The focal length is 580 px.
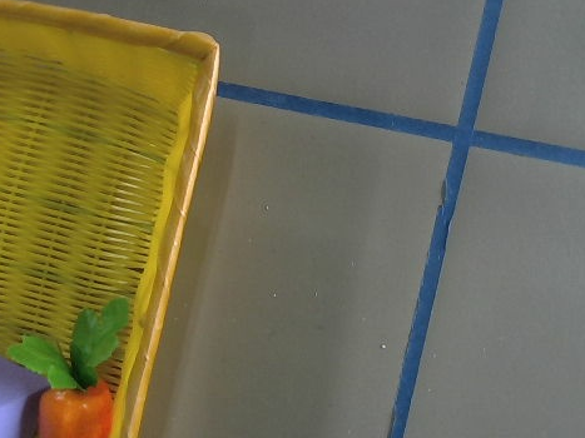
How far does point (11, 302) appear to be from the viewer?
410 mm

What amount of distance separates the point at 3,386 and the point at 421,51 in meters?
0.34

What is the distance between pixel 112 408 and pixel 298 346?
125 millimetres

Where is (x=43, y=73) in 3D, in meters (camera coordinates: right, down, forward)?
(-0.165, -0.097, 0.395)

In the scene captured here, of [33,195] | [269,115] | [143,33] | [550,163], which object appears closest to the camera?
[143,33]

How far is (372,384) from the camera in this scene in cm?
37.3

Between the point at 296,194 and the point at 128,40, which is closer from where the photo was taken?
the point at 128,40

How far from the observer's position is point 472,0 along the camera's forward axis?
348 mm

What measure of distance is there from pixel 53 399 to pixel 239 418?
11.7 cm

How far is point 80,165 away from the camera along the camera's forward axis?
394 millimetres

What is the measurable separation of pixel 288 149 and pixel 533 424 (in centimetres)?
23.2

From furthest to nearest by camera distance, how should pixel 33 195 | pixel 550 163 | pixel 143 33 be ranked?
1. pixel 33 195
2. pixel 550 163
3. pixel 143 33

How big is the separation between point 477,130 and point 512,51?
5.2 centimetres

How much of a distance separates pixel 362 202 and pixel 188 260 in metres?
0.12

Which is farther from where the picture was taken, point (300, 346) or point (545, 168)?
point (300, 346)

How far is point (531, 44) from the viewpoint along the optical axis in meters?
0.34

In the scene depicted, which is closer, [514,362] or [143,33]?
[143,33]

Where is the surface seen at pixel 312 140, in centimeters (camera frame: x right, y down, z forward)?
(1.3, -5.0, 37.2)

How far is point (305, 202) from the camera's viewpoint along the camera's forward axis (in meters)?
0.38

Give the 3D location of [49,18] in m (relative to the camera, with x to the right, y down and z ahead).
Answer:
(-0.135, -0.112, 0.331)

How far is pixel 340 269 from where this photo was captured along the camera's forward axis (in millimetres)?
373

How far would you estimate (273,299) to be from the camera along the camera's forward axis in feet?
1.25

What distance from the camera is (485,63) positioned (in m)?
0.35
